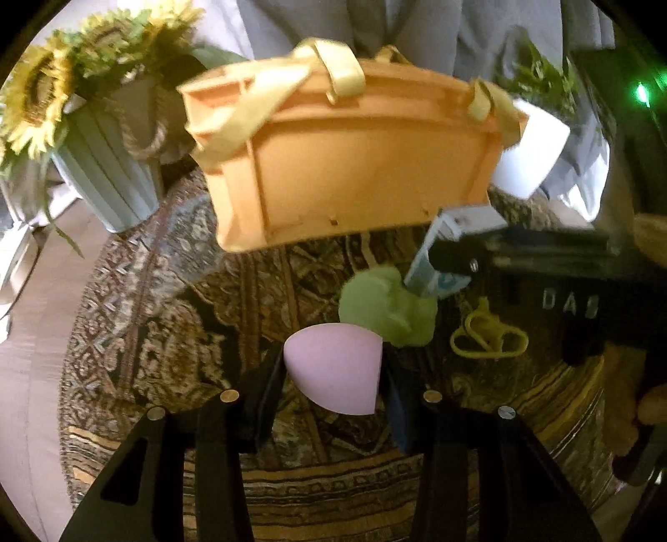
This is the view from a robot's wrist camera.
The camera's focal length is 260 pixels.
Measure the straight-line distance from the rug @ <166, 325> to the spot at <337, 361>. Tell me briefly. Straight line: 5.7 inches.
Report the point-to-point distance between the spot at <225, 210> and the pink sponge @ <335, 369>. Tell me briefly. ~6.4 inches
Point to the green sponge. <387, 309>
